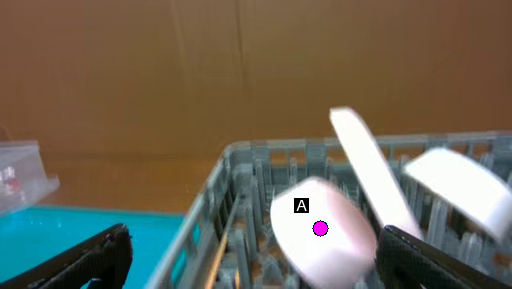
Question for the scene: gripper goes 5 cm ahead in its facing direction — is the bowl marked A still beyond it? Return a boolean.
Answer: True
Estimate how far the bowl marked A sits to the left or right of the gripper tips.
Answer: 5.8 cm right.
